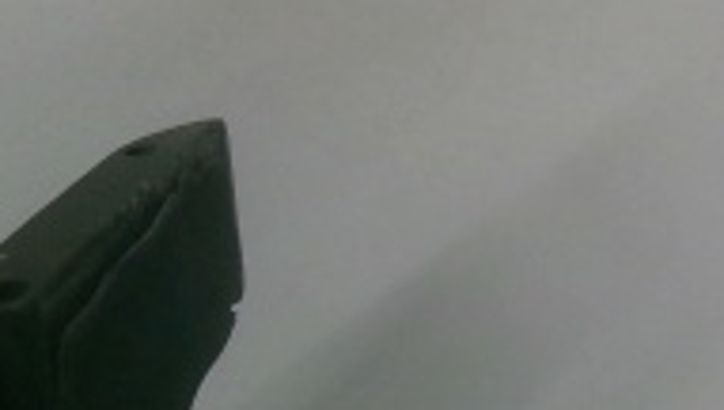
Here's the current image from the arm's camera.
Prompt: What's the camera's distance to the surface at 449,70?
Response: Roughly 6.4 inches.

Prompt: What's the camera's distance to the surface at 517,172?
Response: Roughly 6.0 inches.

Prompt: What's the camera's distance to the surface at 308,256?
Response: Roughly 5.8 inches.

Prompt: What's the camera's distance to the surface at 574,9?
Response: Roughly 6.6 inches.

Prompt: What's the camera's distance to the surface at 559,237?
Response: Roughly 5.8 inches.

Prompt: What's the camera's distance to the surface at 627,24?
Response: Roughly 6.5 inches.

